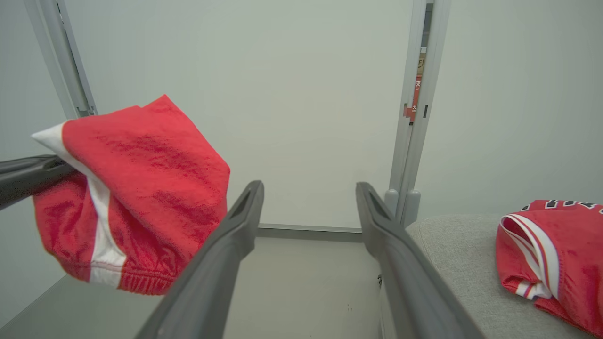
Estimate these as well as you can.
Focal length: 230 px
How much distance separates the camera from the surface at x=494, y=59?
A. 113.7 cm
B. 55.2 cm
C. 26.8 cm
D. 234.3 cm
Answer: B.
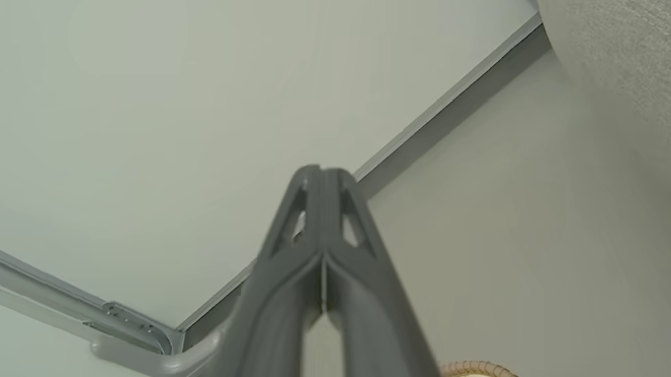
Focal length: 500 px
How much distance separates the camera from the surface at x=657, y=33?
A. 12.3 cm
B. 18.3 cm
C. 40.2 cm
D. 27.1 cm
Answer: D.
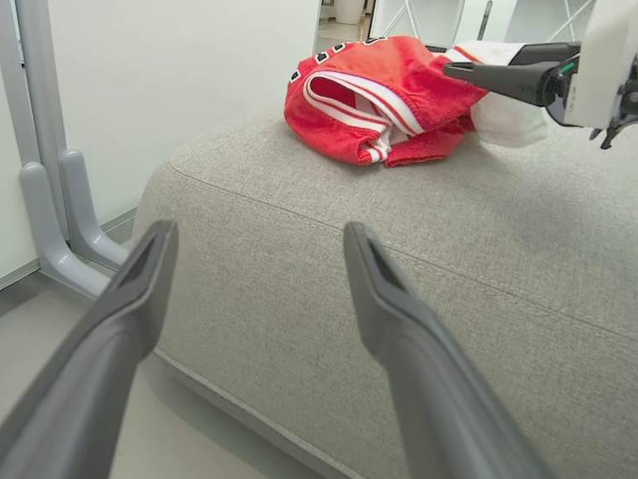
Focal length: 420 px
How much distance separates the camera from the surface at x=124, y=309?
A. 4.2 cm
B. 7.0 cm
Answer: B.
